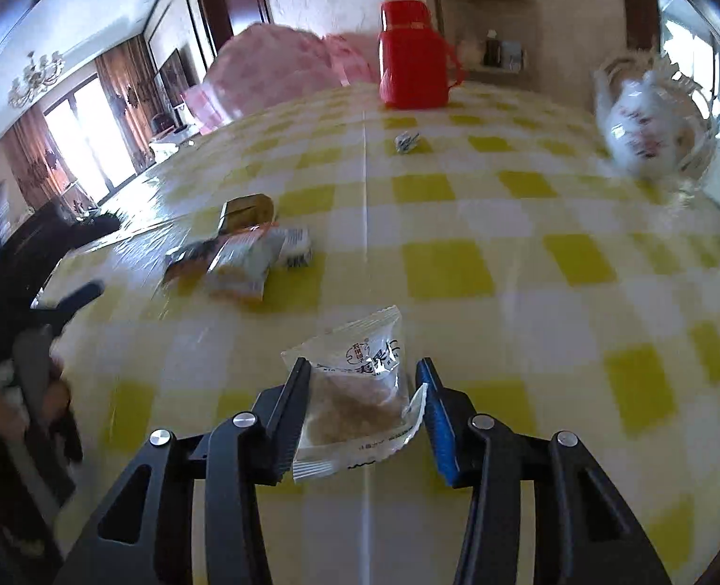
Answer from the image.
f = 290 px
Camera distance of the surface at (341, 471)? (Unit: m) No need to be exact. That's 0.11 m.
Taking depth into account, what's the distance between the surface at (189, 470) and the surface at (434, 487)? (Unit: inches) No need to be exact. 4 in or so.
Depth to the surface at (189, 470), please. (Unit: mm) The depth is 59 mm.
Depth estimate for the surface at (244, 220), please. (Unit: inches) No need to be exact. The depth is 9 in.
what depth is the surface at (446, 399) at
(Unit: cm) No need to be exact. It's 9 cm away.
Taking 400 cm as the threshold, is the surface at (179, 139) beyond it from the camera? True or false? False.
